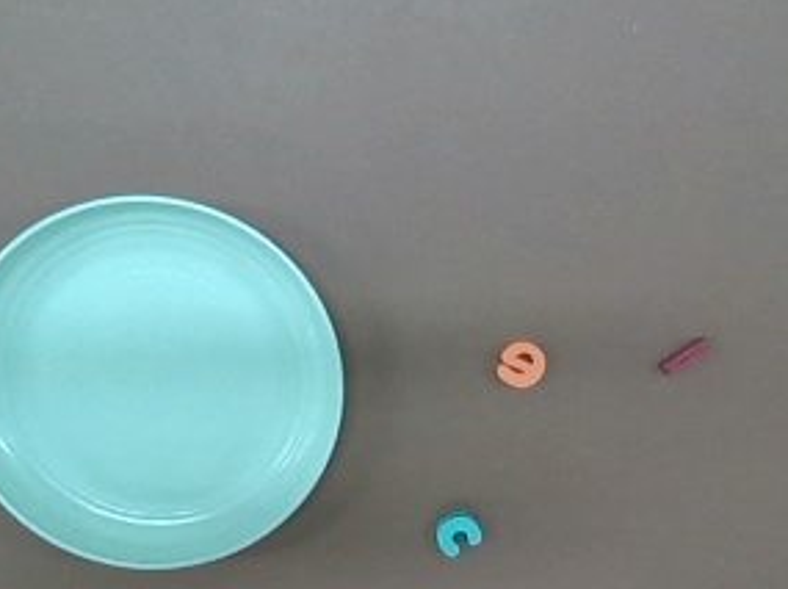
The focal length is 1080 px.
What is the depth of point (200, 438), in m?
0.58
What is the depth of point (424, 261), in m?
0.57
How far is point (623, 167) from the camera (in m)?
0.57
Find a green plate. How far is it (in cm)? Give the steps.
Location: (147, 385)
Endpoints: (147, 197), (147, 568)
Size in the image = 568 - 197 = 371 px
Physical size ≈ 19.6 cm
Distance = focal length × physical size / size in the image = 1080 × 19.6 / 371 = 57.1 cm
